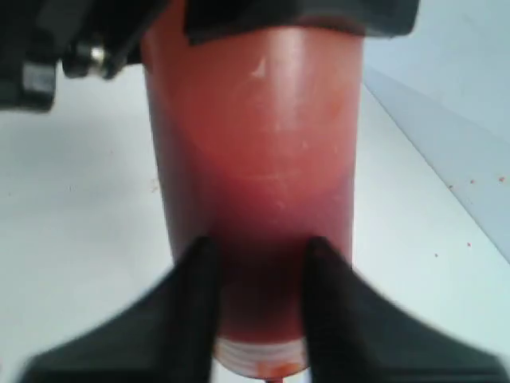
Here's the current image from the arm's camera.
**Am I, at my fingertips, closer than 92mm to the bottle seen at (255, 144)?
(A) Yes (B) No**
(A) Yes

